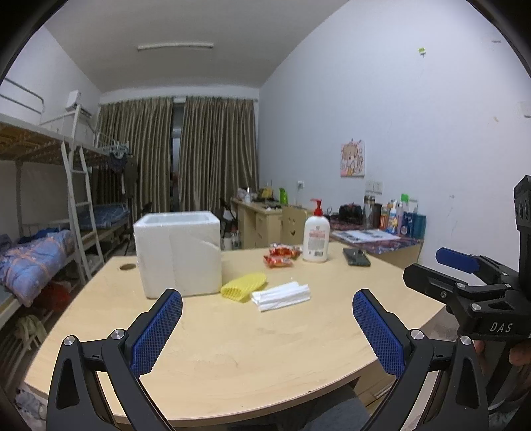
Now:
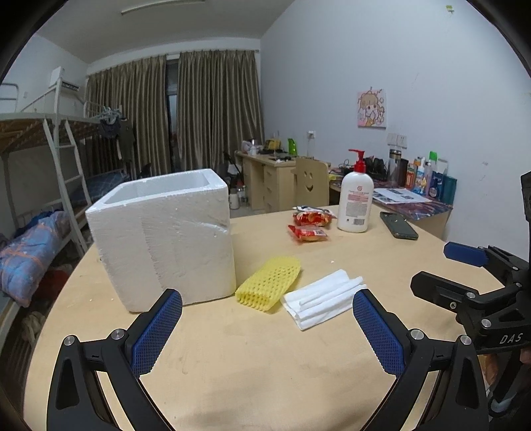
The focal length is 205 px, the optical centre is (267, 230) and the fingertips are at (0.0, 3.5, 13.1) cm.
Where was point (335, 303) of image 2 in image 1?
[283, 297]
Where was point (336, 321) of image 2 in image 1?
[285, 310]
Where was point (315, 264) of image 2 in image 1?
[278, 279]
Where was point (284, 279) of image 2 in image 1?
[253, 283]
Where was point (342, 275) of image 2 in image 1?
[294, 284]
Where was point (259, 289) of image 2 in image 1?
[235, 286]
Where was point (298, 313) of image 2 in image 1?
[258, 301]
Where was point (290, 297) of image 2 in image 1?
[255, 294]
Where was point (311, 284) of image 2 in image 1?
[271, 288]
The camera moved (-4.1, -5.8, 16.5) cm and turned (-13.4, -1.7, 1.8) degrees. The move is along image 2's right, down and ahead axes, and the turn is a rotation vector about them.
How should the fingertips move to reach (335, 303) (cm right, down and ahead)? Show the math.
In image 1: (283, 297)
Lens distortion: small
Corrected for the turn = (283, 297) rotated by (13.4, 1.7, -1.8) degrees = (290, 246)
Shift in y = 246 − 303 = -57 px
Pixels from centre = 246 − 230 = 16 px
Depth = (focal length × move down − pixels from centre × move ahead) / shift = (205 × (-5.8) − 16 × 16.5) / (-57) = (-1189 − 264) / (-57) = -1453 / (-57) = 25.5 cm
Right of the camera ≈ 9.3 cm
Down from the camera ≈ 9.9 cm
From the fingertips = (right, down, depth) − fingertips = (9.3, 9.9, 25.5) − (0.0, 3.5, 13.1) = (9.3, 6.4, 12.4) cm
Between the fingers? no
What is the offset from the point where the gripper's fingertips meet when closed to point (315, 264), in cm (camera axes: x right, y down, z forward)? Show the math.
In image 1: (278, 279)
Lens distortion: small
Corrected for the turn = (278, 279) rotated by (13.4, 1.7, -1.8) degrees = (285, 230)
Shift in y = 230 − 264 = -34 px
Pixels from centre = 230 − 230 = 0 px
Depth = (focal length × move down − pixels from centre × move ahead) / shift = (205 × (-5.8) − 0 × 16.5) / (-34) = (-1189 − 0) / (-34) = -1189 / (-34) = 35.0 cm
Right of the camera ≈ 8.5 cm
Down from the camera ≈ 5.9 cm
From the fingertips = (right, down, depth) − fingertips = (8.5, 5.9, 35.0) − (0.0, 3.5, 13.1) = (8.5, 2.4, 21.9) cm
Between the fingers? no
